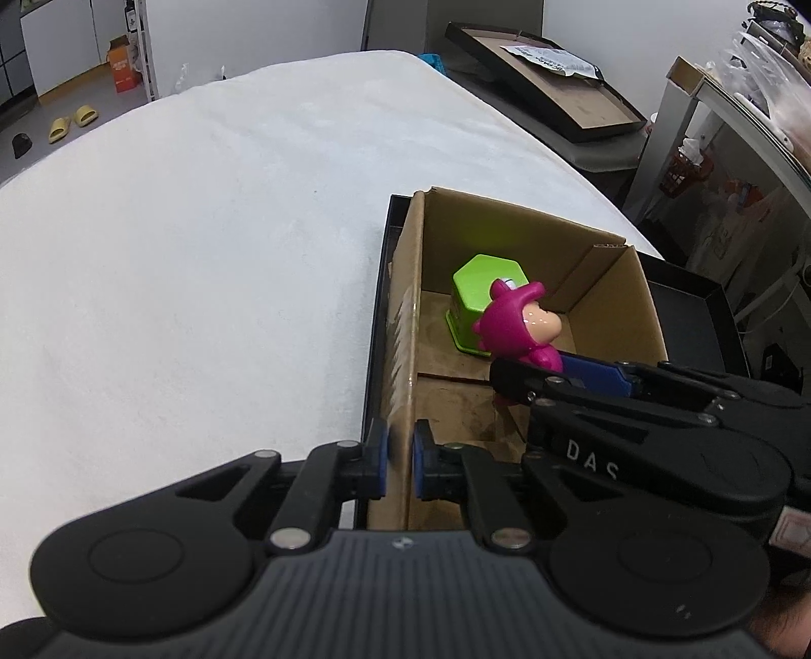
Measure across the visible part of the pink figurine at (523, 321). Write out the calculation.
Real size: about 4.1 cm
Edge pixels: (483, 312), (561, 330)
Apparent size = sqrt((561 - 483)^2 + (330 - 312)^2) = 80 px
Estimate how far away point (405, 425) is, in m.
0.14
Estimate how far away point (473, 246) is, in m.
0.24
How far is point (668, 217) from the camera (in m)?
0.75
